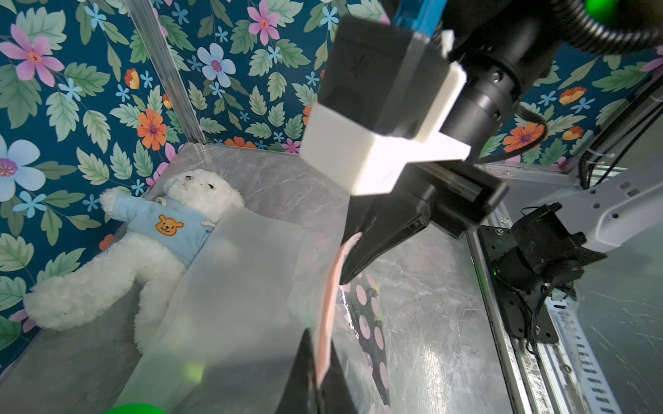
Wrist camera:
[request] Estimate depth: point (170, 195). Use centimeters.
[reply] Somewhere near 40.0 cm.
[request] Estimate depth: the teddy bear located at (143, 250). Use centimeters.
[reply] Somewhere near 35.4 cm.
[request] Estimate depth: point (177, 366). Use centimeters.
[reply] Somewhere near 30.3 cm.
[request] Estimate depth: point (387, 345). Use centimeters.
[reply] Somewhere near 35.8 cm.
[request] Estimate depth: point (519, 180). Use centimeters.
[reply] Somewhere near 58.2 cm.
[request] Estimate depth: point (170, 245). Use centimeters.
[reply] Somewhere near 36.4 cm.
